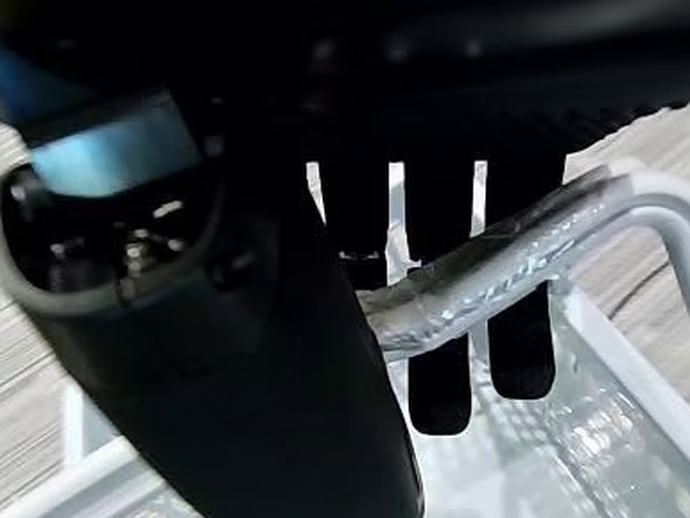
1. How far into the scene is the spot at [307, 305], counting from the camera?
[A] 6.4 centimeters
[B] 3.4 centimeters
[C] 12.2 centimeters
[A]
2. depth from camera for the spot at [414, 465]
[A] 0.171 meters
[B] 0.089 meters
[B]
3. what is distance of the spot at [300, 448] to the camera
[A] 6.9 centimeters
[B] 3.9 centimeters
[A]
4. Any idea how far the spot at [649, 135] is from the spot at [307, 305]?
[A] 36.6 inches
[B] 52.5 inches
[B]
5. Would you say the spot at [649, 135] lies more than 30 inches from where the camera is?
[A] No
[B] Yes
[B]
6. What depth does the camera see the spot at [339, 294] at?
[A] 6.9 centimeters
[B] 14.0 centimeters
[A]
